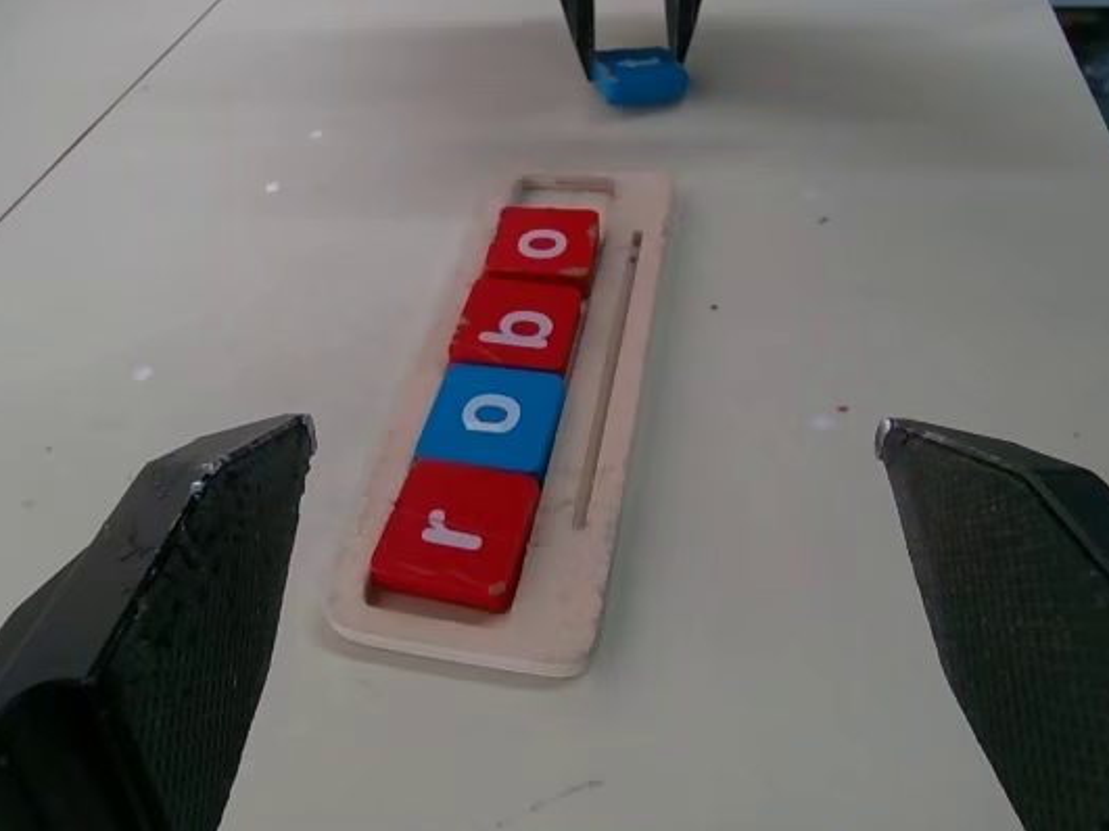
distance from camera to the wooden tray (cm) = 16.3
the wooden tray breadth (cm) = 5.8
